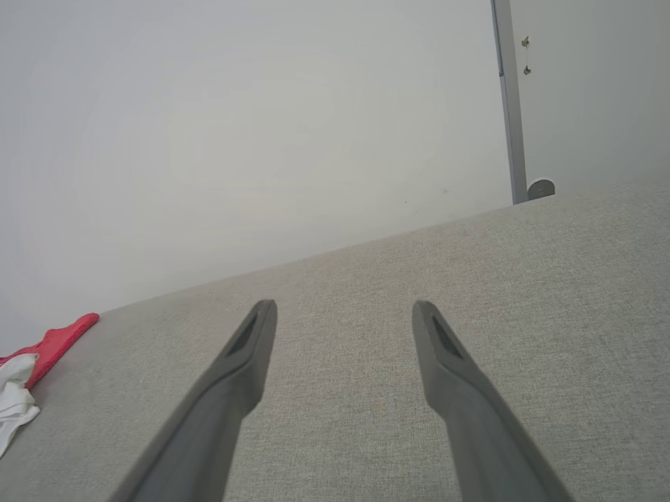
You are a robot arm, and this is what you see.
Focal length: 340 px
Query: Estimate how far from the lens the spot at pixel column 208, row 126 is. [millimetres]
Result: Around 545 mm
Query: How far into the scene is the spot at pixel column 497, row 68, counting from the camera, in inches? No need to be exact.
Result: Around 18 in
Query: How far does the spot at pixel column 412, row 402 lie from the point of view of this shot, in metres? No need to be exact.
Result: Around 0.22 m
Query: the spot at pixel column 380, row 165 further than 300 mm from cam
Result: Yes
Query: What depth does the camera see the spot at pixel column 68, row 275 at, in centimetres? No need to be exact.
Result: Around 76 cm
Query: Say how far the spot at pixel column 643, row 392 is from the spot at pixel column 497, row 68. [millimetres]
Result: Around 428 mm
